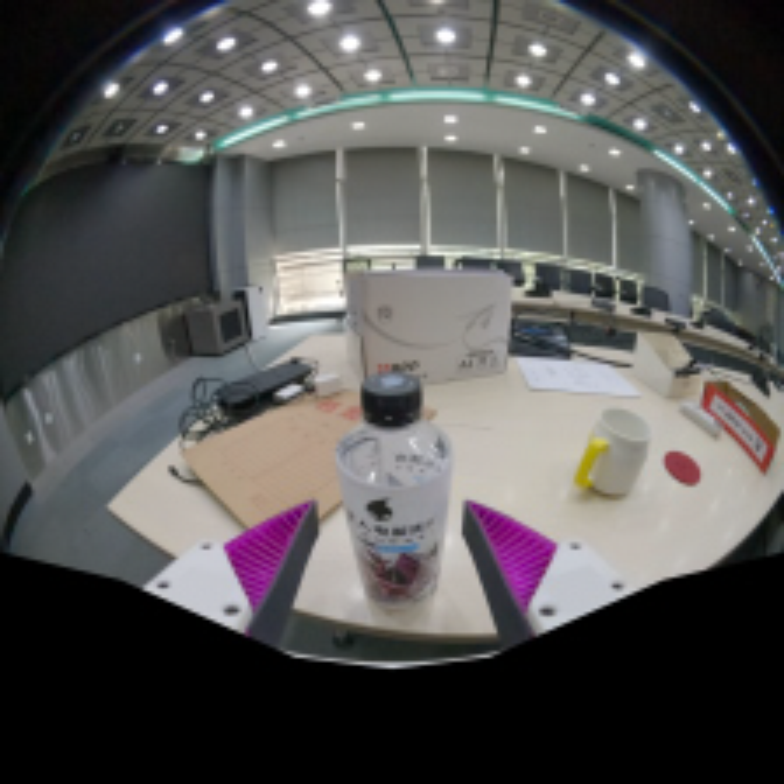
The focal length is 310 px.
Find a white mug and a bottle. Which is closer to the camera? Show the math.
White mug: at (617, 453), depth ≈ 27.3 cm
Bottle: at (397, 467), depth ≈ 15.0 cm
Depths: 15.0 < 27.3
Closer to the camera: bottle
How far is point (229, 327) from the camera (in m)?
3.550
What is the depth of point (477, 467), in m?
0.376
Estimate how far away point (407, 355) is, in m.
0.569
